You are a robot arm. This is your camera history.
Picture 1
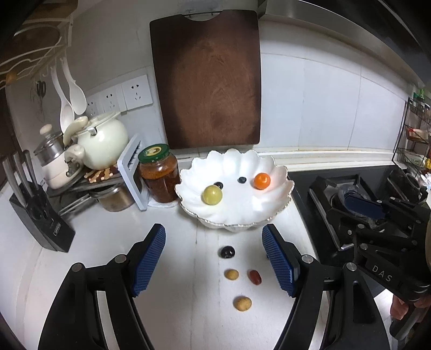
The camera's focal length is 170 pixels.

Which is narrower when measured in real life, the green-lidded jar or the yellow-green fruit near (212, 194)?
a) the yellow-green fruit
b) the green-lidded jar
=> a
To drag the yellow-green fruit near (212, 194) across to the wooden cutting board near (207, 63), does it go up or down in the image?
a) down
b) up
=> b
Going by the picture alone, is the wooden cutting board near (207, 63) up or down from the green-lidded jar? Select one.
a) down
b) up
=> b
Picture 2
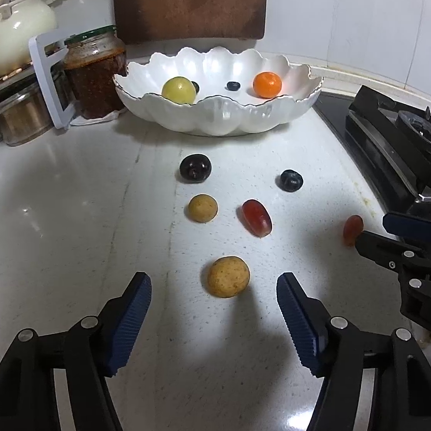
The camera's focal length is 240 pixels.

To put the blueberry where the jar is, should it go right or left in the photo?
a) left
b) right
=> a
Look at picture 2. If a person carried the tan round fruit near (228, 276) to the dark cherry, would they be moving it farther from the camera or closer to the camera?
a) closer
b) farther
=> b
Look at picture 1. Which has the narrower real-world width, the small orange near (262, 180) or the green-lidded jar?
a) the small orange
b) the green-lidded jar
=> a
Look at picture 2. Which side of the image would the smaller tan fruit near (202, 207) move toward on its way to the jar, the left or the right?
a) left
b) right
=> a
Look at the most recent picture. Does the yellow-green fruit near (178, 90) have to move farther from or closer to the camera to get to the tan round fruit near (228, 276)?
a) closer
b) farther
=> a
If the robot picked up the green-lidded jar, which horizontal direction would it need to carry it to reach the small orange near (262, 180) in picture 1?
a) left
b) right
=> b
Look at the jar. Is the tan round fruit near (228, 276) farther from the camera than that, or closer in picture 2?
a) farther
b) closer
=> b
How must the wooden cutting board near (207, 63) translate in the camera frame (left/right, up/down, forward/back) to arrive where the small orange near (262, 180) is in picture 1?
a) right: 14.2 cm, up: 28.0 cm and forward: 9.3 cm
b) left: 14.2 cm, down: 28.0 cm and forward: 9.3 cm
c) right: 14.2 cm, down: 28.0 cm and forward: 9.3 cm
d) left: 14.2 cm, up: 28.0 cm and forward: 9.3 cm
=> c
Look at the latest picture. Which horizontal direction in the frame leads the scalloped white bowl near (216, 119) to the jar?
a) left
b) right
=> a
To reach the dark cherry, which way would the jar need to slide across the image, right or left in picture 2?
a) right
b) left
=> a
